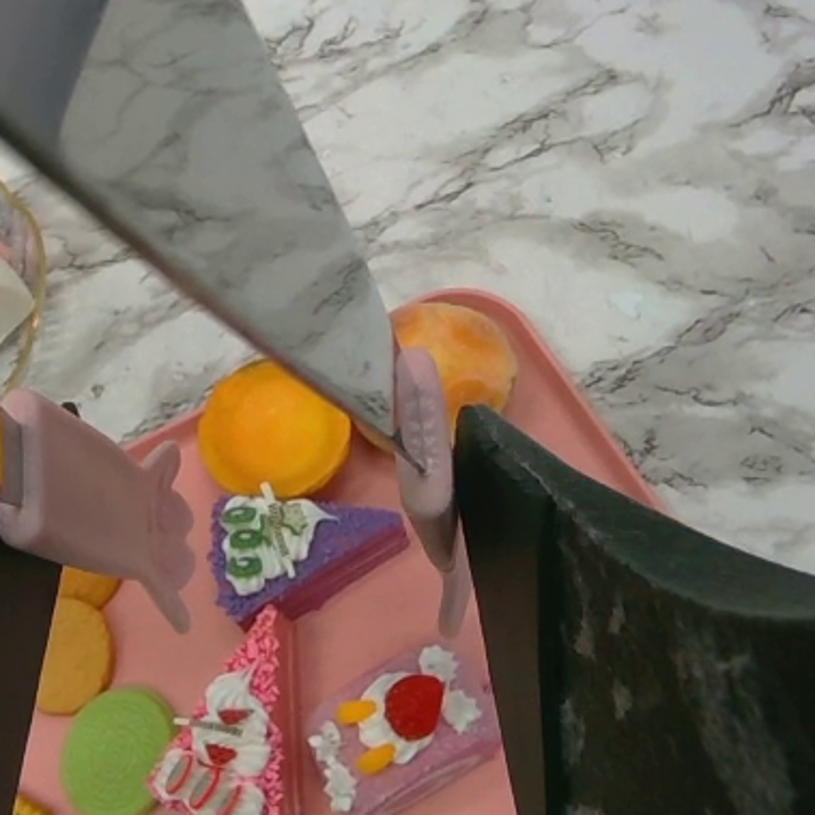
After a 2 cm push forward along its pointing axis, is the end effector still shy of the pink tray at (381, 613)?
yep
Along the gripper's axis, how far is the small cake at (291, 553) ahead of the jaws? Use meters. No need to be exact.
0.05 m
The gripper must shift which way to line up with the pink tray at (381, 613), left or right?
right
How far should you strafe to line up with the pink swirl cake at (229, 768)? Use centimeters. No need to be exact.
left by 2 cm
